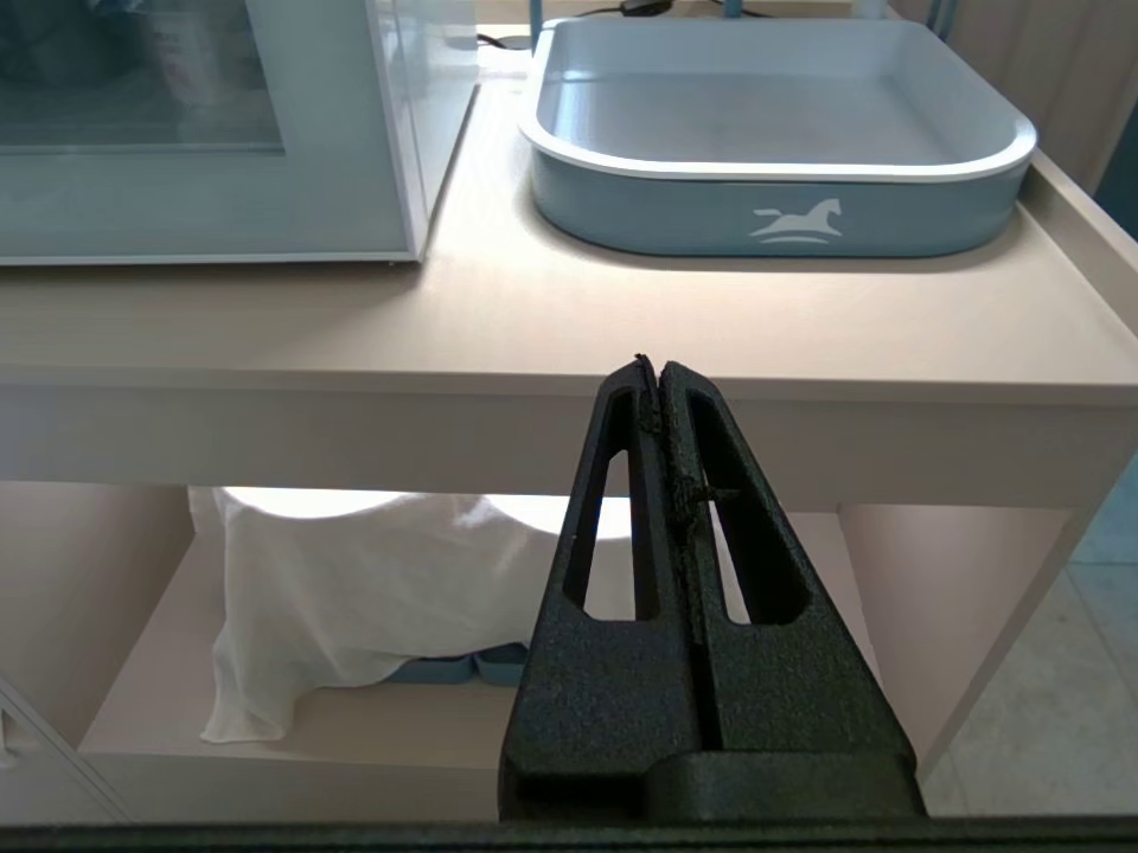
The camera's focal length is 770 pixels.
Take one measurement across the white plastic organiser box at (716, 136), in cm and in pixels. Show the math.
Real size ~ 32.6 cm
Edge pixels: (528, 136), (1035, 138)
Size in the image = sqrt((1035 - 528)**2 + (138 - 136)**2) = 507 px
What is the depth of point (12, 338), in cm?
42.6
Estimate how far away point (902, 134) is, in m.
0.639
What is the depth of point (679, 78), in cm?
72.0
